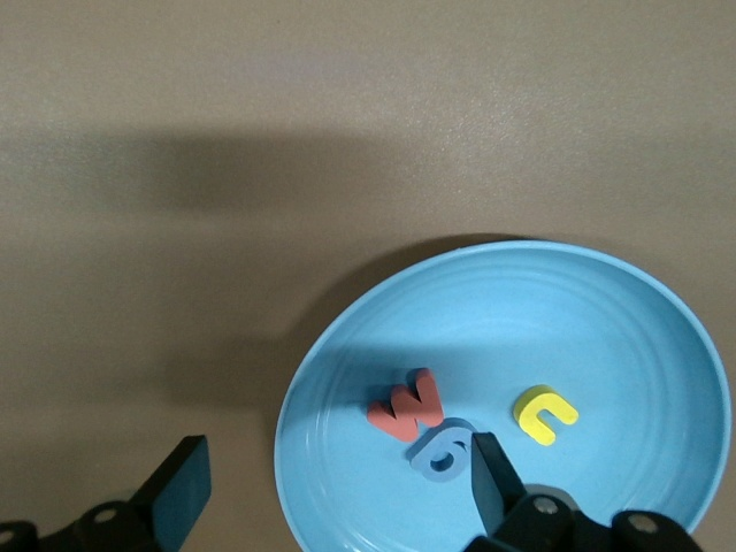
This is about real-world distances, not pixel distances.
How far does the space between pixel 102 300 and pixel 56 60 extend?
96 millimetres

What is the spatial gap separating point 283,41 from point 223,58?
0.02 m

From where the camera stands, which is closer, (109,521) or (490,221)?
(109,521)

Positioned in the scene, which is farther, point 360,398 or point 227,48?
point 360,398

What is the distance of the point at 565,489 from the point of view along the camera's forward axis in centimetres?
21.8

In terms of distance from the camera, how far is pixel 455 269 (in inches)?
7.00

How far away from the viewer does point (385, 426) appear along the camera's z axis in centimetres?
19.9

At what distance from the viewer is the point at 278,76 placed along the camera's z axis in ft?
0.56

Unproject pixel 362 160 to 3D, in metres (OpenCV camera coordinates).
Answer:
(-0.003, -0.047, 0.180)

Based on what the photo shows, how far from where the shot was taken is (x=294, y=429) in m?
0.19

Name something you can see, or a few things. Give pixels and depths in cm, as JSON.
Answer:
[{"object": "blue plate", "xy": [644, 321], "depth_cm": 18.7}]

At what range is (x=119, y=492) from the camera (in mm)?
218

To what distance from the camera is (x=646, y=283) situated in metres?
0.17

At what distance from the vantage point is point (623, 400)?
0.671 ft

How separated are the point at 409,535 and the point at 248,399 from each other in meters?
0.11

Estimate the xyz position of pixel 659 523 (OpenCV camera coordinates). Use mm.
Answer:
(62, 52, 94)

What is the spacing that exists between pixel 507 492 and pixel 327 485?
11.7cm

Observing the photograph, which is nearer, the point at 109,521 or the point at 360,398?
the point at 109,521
